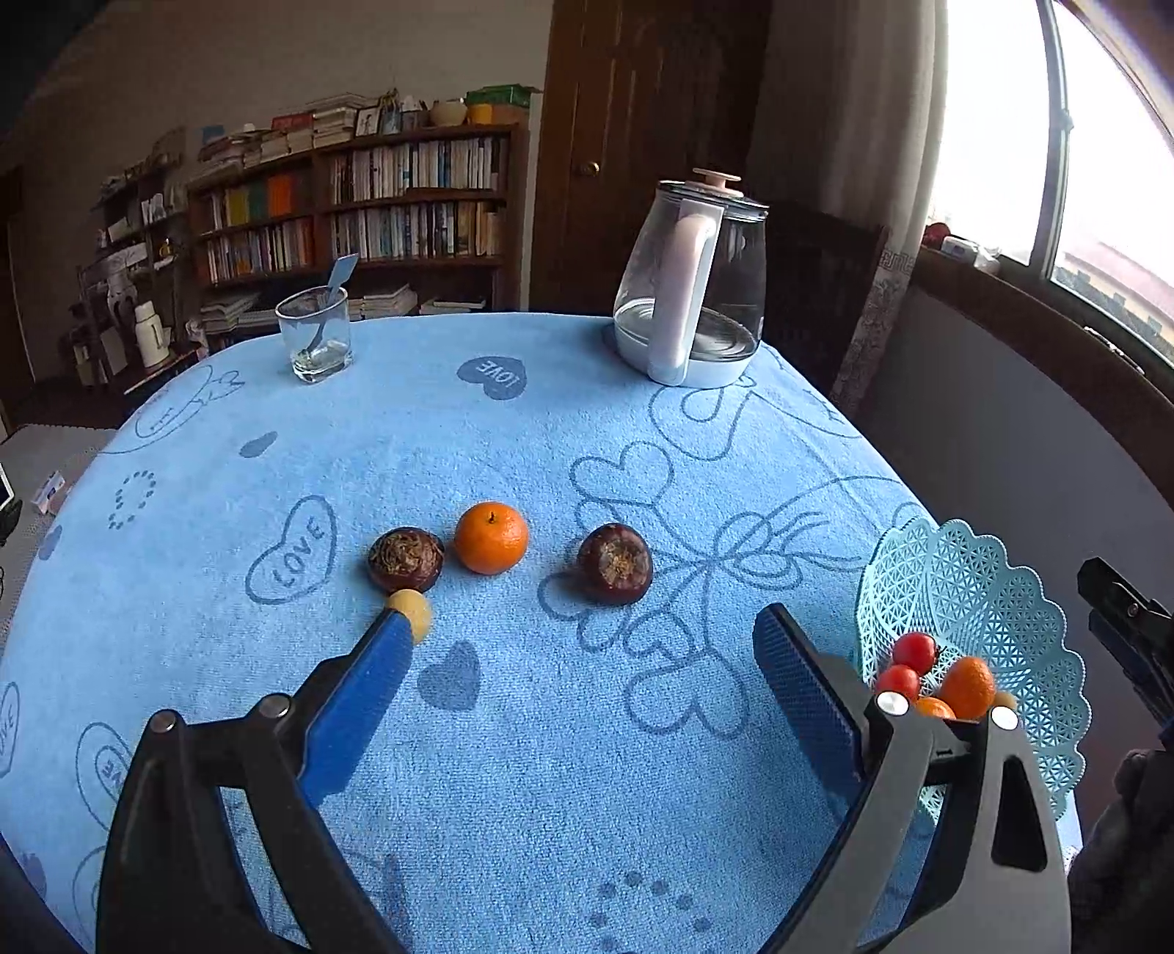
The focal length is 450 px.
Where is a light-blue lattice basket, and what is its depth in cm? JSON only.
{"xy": [947, 584], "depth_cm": 22.7}
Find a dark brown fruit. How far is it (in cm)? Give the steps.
Pixel: (613, 558)
Edges: (601, 526), (631, 602)
Size in pixels = √((631 - 601)² + (602 - 526)²) = 82 px
Actual size ≈ 4.2 cm
Distance = focal length · actual size / size in pixels = 450 · 4.2 / 82 = 23.0 cm
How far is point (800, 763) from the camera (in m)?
0.17
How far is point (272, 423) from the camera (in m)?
0.31
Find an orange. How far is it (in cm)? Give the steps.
Pixel: (491, 538)
Edges: (474, 571), (507, 506)
Size in pixels = √((507 - 474)² + (571 - 506)²) = 73 px
Actual size ≈ 3.9 cm
Distance = focal length · actual size / size in pixels = 450 · 3.9 / 73 = 24.0 cm
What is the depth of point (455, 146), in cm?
126.1
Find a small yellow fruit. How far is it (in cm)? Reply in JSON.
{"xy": [413, 604], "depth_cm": 19.8}
